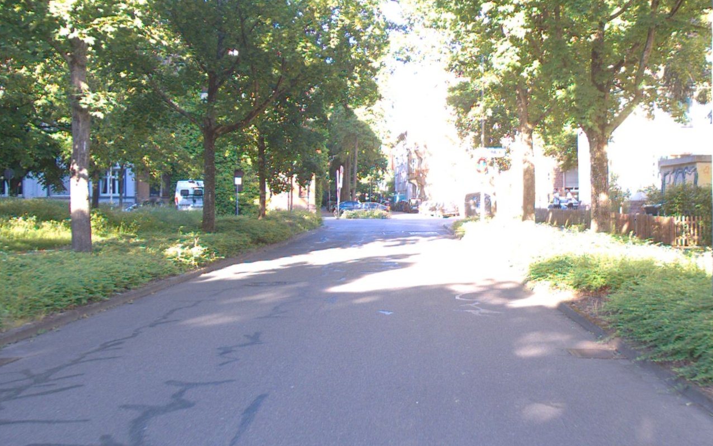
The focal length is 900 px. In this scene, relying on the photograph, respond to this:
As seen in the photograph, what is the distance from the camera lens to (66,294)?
13.2 m

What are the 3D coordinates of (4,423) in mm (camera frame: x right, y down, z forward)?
(-2576, 1404, 6843)

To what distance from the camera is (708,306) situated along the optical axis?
8699 mm

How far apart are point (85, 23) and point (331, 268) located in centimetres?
791

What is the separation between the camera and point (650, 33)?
16921 millimetres

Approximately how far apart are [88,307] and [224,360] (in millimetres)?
5462

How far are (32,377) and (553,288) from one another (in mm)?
8727

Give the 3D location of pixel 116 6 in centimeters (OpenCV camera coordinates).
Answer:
(-491, -423, 1877)

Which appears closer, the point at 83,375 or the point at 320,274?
the point at 83,375

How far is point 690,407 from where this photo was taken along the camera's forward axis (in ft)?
22.2

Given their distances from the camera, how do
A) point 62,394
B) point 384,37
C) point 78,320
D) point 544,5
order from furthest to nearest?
point 384,37 > point 544,5 > point 78,320 > point 62,394

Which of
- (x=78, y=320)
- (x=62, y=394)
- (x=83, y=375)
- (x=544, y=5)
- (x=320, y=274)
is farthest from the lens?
(x=320, y=274)

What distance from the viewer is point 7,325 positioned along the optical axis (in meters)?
11.0

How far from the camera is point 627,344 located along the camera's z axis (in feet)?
31.1

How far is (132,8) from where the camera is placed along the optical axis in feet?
59.5

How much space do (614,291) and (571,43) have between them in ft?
32.2

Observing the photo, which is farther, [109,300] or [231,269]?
[231,269]

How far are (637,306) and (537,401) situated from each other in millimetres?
3583

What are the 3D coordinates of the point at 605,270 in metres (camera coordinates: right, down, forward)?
(3.81, 0.69, 13.60)

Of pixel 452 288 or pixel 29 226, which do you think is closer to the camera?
pixel 452 288

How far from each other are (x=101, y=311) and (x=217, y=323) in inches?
107

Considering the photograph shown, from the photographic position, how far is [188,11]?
23834 millimetres

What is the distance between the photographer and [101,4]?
18.0 meters
